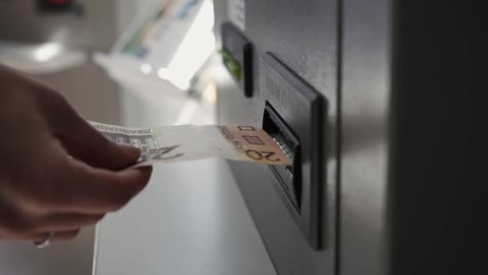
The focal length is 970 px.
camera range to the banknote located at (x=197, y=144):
61 centimeters
